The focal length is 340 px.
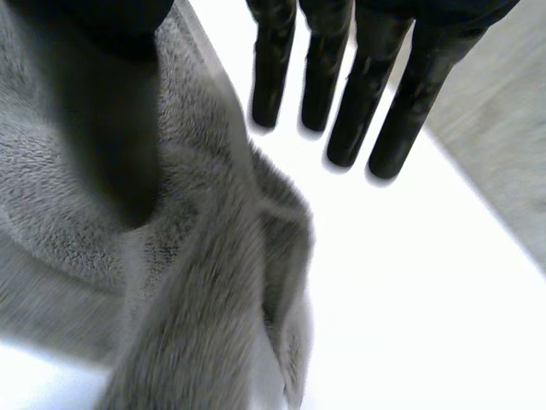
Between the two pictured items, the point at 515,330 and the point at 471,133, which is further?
the point at 471,133

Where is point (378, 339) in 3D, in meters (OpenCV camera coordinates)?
(0.102, 0.129, 0.315)

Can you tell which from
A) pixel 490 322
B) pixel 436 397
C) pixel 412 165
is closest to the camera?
pixel 436 397

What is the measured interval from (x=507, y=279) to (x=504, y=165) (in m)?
0.22

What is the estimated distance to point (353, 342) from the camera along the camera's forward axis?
0.990 feet

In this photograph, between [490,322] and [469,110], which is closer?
[490,322]

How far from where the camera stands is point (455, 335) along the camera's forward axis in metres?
0.37

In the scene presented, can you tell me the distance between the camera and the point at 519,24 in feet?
1.82

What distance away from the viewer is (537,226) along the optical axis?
56.7 cm

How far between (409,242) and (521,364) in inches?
7.38

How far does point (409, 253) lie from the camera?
41.3 centimetres

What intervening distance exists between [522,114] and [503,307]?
334 mm

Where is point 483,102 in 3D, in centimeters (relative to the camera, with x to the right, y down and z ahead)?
(38.9, -18.2, 60.7)

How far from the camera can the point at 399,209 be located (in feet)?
1.49

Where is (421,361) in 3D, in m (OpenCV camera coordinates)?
(0.146, 0.154, 0.321)

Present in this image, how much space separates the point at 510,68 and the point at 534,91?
5.6cm

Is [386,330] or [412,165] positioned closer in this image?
[386,330]

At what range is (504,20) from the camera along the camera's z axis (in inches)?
22.40

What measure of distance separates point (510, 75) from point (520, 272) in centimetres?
33.1

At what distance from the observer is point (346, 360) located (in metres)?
0.29

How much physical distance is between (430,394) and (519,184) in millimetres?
450

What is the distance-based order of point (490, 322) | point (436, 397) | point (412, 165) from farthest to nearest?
point (412, 165) → point (490, 322) → point (436, 397)

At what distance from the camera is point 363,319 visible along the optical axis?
321 mm
